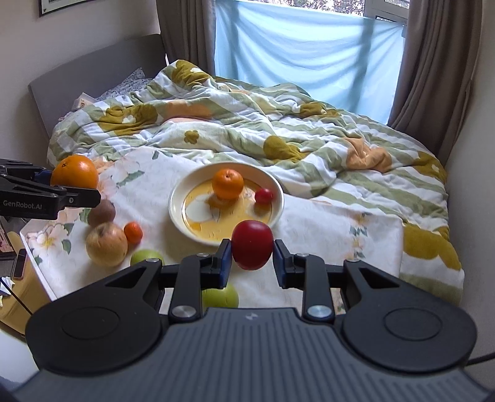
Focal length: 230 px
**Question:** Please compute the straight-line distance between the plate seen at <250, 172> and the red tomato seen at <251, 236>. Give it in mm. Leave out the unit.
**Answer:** 323

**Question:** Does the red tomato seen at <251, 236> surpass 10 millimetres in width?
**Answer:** Yes

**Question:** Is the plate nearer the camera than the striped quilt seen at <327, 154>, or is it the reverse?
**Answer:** plate

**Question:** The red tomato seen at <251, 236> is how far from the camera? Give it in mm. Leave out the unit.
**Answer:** 132

